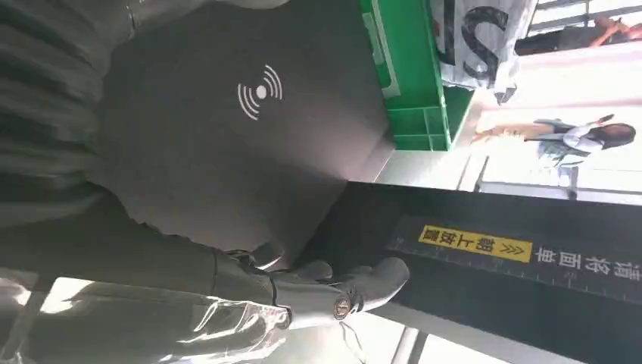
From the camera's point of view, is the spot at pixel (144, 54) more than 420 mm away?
no
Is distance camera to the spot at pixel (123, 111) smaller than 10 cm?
no
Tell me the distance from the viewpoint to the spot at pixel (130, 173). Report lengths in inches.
approx. 8.5 in
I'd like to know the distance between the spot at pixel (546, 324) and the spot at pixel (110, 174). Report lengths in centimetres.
approx. 30.5 cm
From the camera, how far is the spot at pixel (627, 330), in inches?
approx. 8.0 in
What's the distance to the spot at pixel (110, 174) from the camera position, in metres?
approx. 0.204 m
